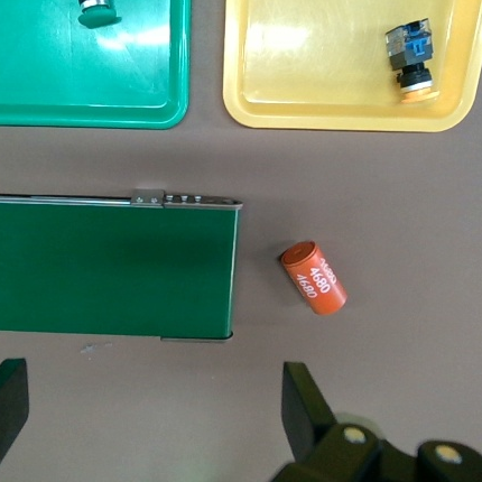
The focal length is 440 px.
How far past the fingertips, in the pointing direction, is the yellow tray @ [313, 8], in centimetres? 31.6cm
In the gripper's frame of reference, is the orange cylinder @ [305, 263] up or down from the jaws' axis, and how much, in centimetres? 3.4cm down
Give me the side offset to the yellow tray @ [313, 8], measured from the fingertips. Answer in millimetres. 145mm right
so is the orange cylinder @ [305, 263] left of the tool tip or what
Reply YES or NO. NO
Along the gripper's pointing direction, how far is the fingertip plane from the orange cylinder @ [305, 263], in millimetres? 327mm
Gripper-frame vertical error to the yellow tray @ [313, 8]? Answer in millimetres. 241mm up
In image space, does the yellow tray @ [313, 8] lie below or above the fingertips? above
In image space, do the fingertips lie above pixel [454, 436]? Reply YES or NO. YES
